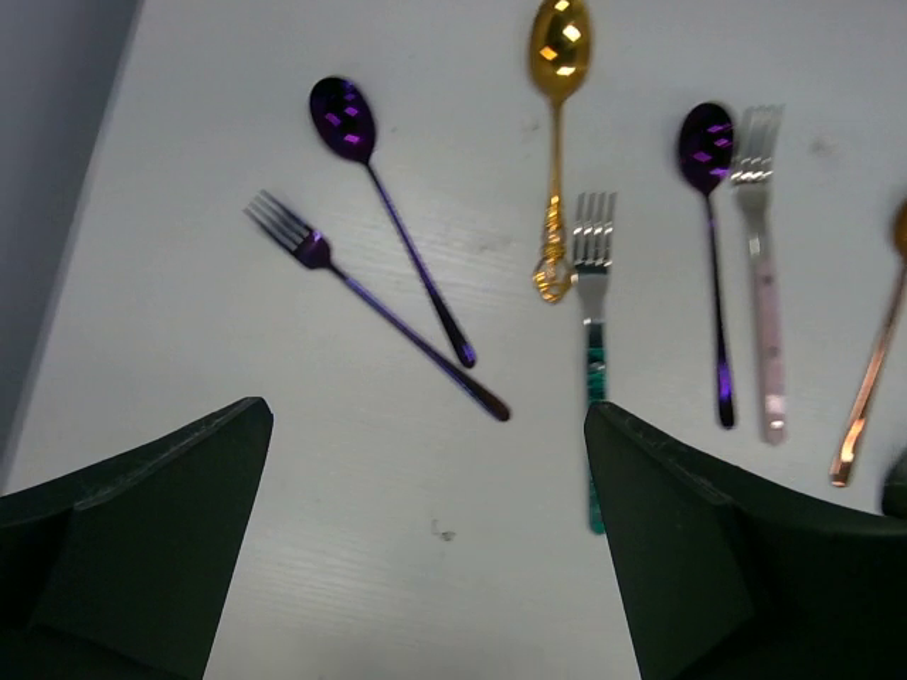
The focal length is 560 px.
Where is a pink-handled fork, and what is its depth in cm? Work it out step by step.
Position in the image: (764, 271)
Edge pixels: (755, 108), (759, 408)
Size in the image = sqrt((759 - 755)^2 + (408 - 108)^2) = 300 px
Actual size ≈ 20.2 cm
Distance from the camera = focal length * actual size / size in the image = 560 * 20.2 / 300 = 37.7 cm
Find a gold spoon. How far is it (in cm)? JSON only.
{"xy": [556, 128], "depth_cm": 37.1}
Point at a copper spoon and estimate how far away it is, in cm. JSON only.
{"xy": [872, 367], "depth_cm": 35.3}
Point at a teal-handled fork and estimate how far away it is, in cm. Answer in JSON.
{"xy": [594, 326], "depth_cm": 35.7}
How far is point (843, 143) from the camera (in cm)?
36.9
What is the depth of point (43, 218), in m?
0.37
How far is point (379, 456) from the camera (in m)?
0.35
